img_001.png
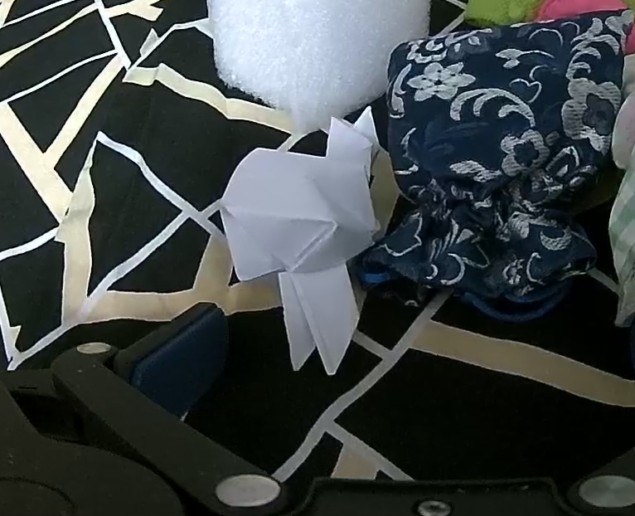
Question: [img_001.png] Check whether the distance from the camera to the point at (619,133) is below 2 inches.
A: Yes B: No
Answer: B: No

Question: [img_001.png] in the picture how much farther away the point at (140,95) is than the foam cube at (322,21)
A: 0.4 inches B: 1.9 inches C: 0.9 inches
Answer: B: 1.9 inches

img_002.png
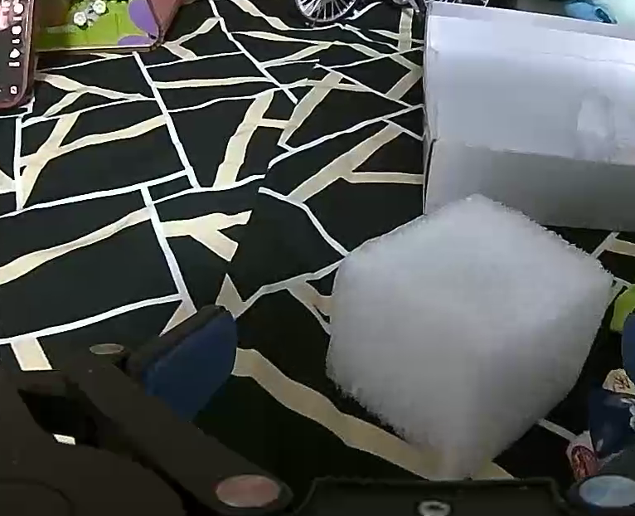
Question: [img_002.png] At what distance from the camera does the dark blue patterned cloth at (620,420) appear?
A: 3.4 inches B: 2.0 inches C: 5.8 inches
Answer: C: 5.8 inches

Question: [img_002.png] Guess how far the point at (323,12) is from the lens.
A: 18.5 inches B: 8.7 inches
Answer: A: 18.5 inches

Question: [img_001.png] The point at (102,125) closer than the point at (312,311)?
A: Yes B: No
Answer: B: No

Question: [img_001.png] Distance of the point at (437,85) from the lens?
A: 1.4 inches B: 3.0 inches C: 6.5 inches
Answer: C: 6.5 inches

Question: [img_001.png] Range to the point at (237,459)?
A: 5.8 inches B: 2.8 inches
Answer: B: 2.8 inches

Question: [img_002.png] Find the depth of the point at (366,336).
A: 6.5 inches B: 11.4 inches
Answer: A: 6.5 inches

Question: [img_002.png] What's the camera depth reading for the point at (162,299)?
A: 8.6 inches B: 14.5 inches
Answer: A: 8.6 inches

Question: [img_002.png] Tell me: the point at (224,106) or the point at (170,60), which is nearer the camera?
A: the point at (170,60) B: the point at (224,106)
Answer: B: the point at (224,106)

